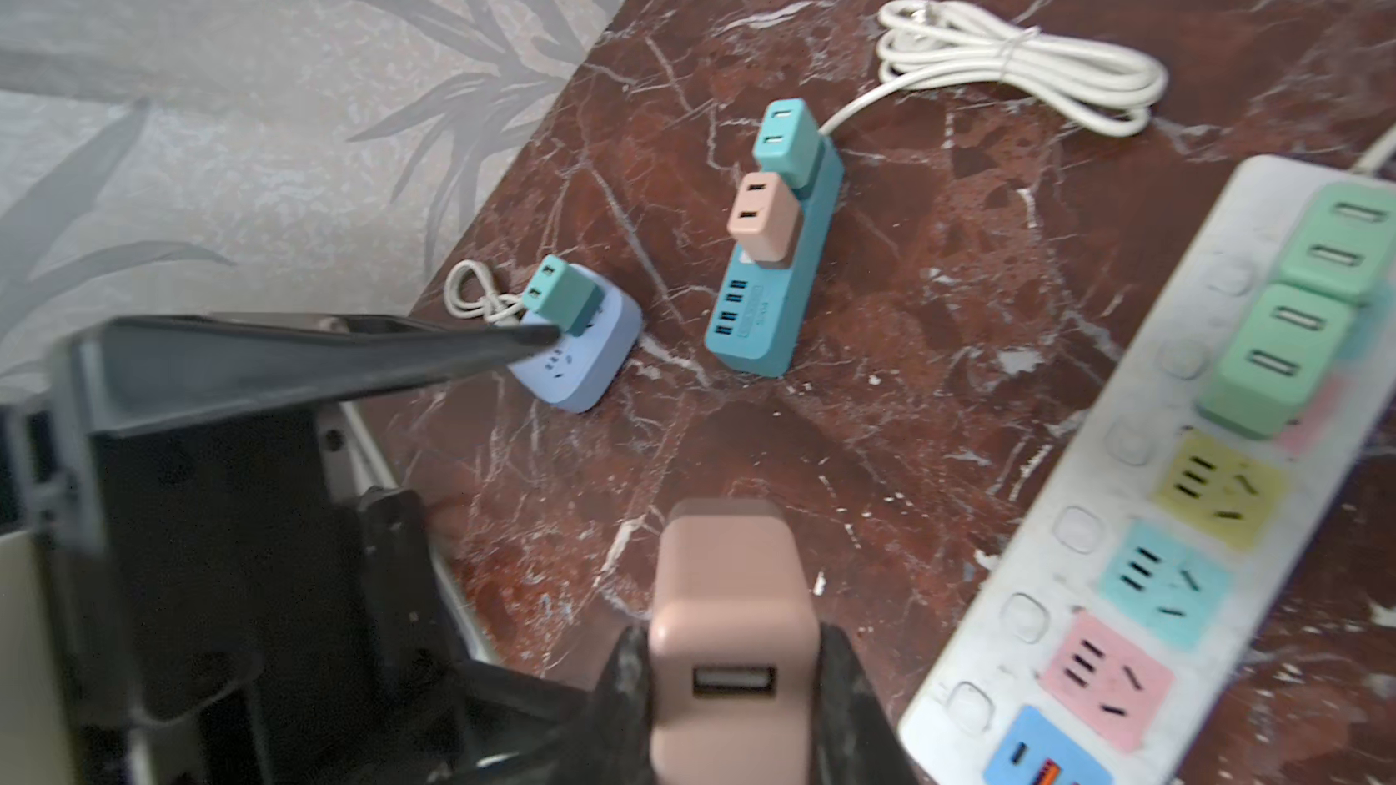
Operator: If a gradient fades the image to black at its top edge, which of the teal plug at pixel (559, 295) or the white power strip at pixel (1059, 646) would be dimmed more?
1. the teal plug
2. the white power strip
Robot: 1. the teal plug
Operator: In a depth image where larger numbers mean farther from the camera, which would have the larger value, the white power strip at pixel (1059, 646) or the teal plug at pixel (559, 295)?
1. the white power strip
2. the teal plug
Robot: 2. the teal plug
Operator: Which statement about distance from the camera is true: the white power strip at pixel (1059, 646) is nearer or the teal plug at pixel (559, 295) is nearer?
1. the white power strip is nearer
2. the teal plug is nearer
Robot: 1. the white power strip is nearer
Operator: With x increasing to the right across the image, is the x-coordinate of the white power strip at pixel (1059, 646) greater than that of the pale pink plug at pixel (765, 218)?
1. no
2. yes
Robot: 2. yes
Operator: Shove the pale pink plug at pixel (765, 218) away from the white power strip at pixel (1059, 646): does it go right or left in this picture?
1. right
2. left
Robot: 2. left
